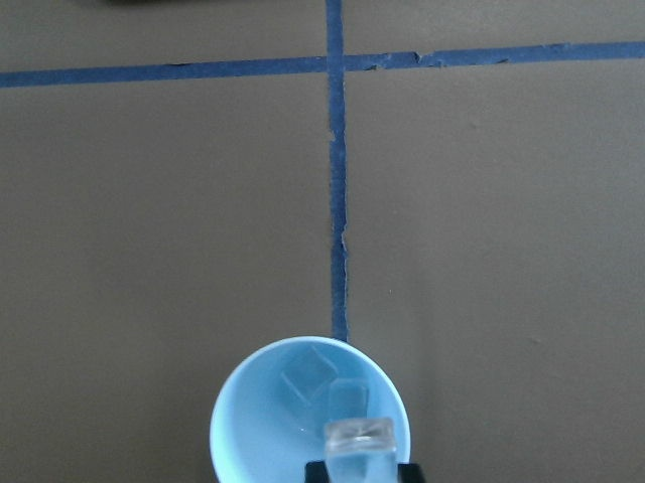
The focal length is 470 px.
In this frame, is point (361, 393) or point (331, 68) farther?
point (331, 68)

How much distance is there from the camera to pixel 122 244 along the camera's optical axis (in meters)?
0.278

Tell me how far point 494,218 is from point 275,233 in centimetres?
12.5

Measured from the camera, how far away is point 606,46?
0.268 meters

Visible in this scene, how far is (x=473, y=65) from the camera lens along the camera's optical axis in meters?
0.272

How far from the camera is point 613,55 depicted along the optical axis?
0.876 ft

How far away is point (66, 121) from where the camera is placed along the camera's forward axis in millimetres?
286

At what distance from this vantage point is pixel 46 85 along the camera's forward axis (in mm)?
289

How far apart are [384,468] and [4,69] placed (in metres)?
0.319

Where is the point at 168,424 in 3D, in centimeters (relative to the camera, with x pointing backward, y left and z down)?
(-26.6, 8.9, 10.6)

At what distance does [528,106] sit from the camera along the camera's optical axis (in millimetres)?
268

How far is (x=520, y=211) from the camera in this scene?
0.864ft

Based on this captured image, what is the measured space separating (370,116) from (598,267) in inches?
6.04

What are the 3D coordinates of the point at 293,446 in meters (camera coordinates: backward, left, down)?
(-0.239, 0.015, 0.106)

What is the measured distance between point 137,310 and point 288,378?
9.9 centimetres

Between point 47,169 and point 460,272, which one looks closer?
point 460,272

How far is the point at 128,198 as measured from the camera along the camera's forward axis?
0.280m

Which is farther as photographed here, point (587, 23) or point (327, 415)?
point (587, 23)

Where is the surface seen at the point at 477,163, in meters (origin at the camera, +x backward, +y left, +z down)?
(-0.267, -0.088, -0.044)

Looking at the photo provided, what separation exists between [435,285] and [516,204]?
0.065 meters

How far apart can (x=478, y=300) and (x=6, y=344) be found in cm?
27.8
